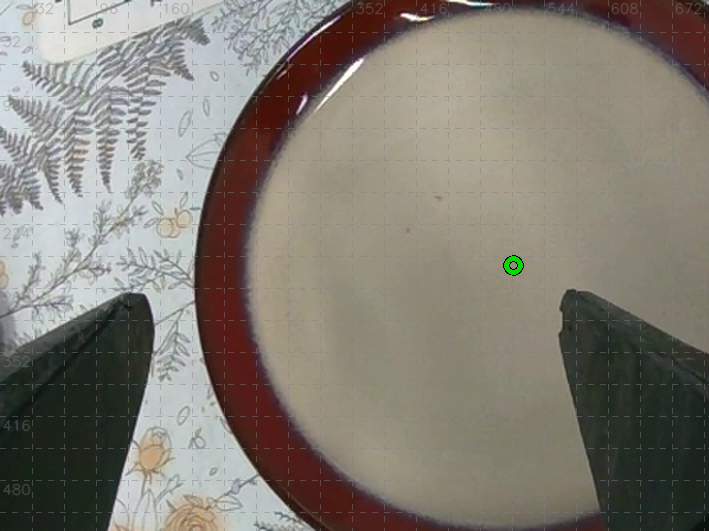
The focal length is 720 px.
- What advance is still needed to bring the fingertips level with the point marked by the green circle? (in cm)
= 6.0
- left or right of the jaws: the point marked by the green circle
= right
